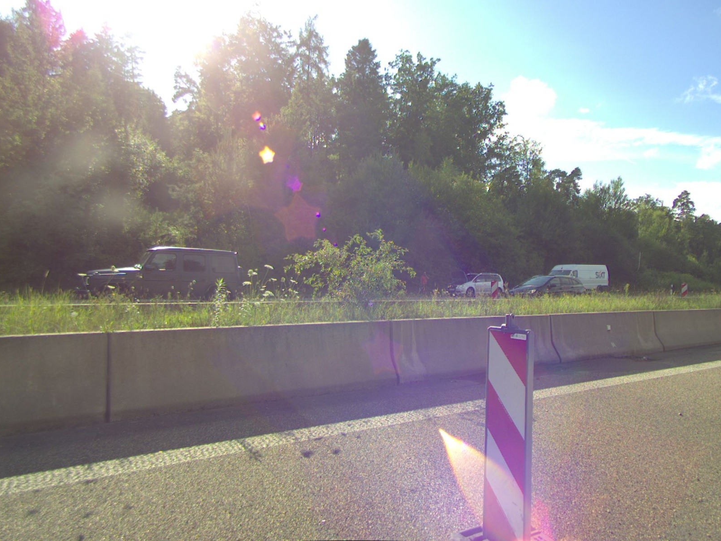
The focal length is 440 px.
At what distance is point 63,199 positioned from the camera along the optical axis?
20.2m

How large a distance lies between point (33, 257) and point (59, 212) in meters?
3.13

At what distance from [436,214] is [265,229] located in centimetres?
1275

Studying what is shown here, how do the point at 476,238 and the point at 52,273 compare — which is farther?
the point at 476,238

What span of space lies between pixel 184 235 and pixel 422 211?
52.8 ft

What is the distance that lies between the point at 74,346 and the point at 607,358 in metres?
8.27

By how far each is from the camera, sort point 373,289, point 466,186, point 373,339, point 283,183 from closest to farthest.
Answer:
point 373,339 → point 373,289 → point 283,183 → point 466,186

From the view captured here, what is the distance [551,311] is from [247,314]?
18.3 feet

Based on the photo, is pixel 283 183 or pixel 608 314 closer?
pixel 608 314

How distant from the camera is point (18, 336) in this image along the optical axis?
13.6ft

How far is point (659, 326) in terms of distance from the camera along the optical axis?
1003cm

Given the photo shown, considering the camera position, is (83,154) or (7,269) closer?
(7,269)

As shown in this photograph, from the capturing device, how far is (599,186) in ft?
264

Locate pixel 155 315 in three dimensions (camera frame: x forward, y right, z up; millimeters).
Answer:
(5516, -2569, -546)

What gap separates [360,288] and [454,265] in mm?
28991

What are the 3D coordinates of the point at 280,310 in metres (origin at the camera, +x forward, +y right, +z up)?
(6.46, -1.17, -0.56)

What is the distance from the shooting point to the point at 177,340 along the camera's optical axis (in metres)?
4.82

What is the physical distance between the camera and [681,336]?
10210 mm

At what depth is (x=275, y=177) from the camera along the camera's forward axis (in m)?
30.1

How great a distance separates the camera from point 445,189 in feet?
116

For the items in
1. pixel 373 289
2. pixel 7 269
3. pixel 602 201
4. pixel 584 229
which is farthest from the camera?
pixel 602 201

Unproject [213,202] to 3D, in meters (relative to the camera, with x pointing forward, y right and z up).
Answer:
(26.83, -8.93, 3.96)

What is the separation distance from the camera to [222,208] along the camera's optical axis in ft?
89.8
